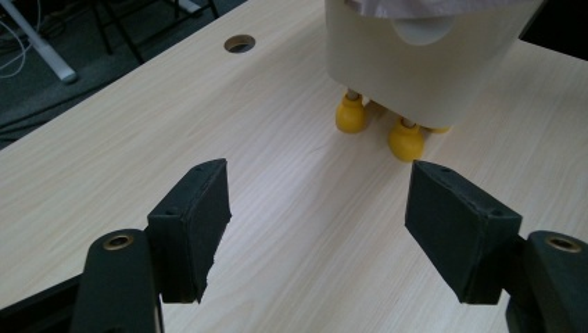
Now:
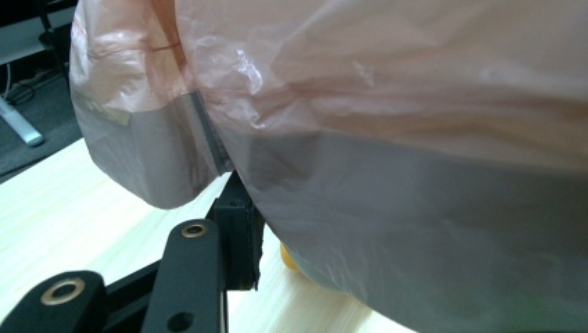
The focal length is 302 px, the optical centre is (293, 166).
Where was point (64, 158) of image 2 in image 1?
[92, 107]
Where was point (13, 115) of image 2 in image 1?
[47, 50]
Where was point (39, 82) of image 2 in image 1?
[69, 15]
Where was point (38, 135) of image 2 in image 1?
[71, 72]
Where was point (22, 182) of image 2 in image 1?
[52, 131]
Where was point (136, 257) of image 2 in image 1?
hidden
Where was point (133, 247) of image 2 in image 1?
hidden
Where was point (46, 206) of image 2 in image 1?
[76, 160]
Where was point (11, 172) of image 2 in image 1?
[50, 109]
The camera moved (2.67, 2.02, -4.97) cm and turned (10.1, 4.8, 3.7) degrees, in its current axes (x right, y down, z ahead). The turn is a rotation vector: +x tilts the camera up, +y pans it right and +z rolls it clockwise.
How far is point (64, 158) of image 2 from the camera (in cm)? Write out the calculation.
Match in image 1: (92, 107)
Lens distortion: small
Without the rotation = (92, 107) rotated by (-10.1, -4.8, -3.7) degrees = (55, 173)
Parallax in y = 173 − 158 = 15 px
Pixels from centre = 173 − 166 = 7 px
Depth = (focal length × move down − pixels from centre × move ahead) / parallax = (302 × 2.02 − 7 × (-4.97)) / 15 = (610.04 − (-34.79)) / 15 = 644.83 / 15 = 43.0 cm
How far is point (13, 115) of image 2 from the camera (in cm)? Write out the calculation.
Match in image 1: (47, 50)
Lens distortion: small
Without the rotation = (47, 50) rotated by (-10.1, -4.8, -3.7) degrees = (10, 118)
Parallax in x = 10 − 13 = -3 px, too small to triangulate
Estimated depth ≈ 154.5 cm
